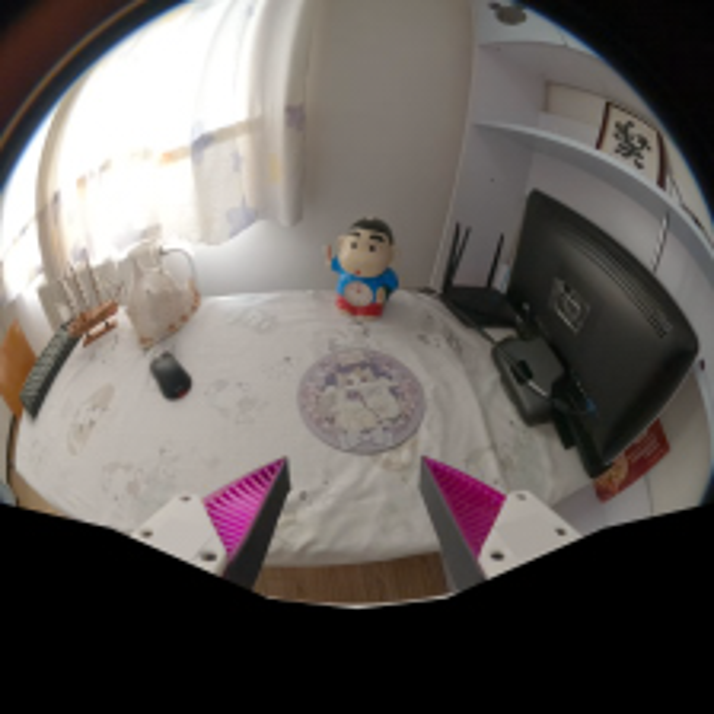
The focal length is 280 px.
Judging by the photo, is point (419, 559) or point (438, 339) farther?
point (419, 559)

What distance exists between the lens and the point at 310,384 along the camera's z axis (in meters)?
0.500

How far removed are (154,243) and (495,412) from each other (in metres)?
1.058

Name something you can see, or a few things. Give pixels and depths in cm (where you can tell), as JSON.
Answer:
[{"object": "mouse", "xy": [170, 377], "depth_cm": 43.9}, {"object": "round mat", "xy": [361, 400], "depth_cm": 48.6}, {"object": "doll", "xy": [368, 269], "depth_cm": 53.2}, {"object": "black monitor", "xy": [607, 313]}, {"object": "table", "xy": [192, 463], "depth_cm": 35.7}]

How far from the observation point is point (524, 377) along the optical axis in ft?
1.574

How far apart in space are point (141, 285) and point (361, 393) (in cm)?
52.8

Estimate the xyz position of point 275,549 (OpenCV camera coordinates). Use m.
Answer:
(-0.110, 0.260, 0.295)

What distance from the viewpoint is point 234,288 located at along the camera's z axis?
90.3 centimetres

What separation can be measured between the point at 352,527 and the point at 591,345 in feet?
1.580

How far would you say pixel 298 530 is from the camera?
319mm

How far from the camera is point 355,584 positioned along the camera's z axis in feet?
2.696

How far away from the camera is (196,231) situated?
2.098 ft

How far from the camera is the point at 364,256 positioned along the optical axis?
520mm

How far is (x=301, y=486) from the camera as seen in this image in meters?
0.367

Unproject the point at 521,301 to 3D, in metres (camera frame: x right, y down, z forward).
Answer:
(0.398, -0.133, 0.585)

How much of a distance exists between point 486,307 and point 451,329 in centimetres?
14.0

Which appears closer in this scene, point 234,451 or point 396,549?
point 396,549
